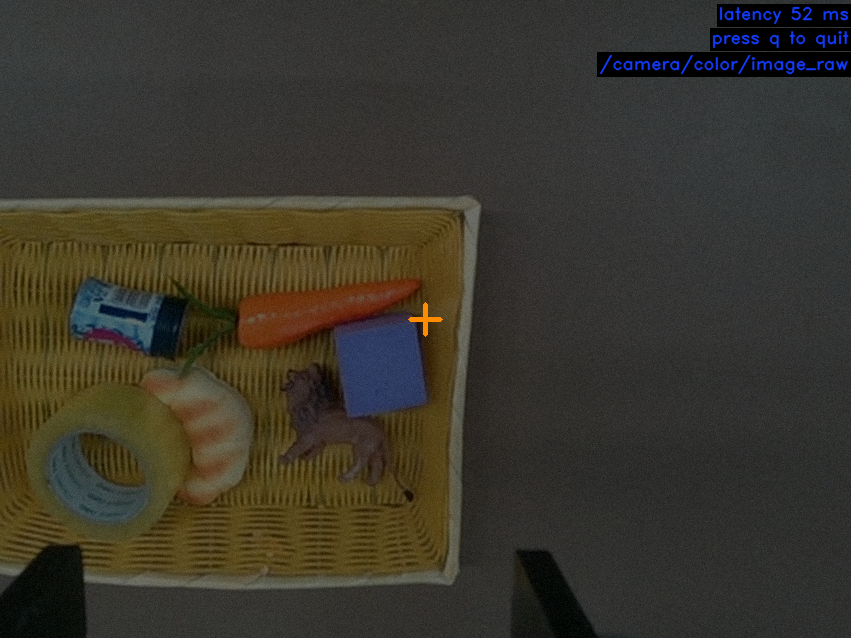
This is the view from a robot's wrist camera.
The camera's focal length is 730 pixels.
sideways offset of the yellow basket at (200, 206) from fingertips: 0.09 m left
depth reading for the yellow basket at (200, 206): 0.50 m
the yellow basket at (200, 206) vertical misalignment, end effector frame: 0.08 m up
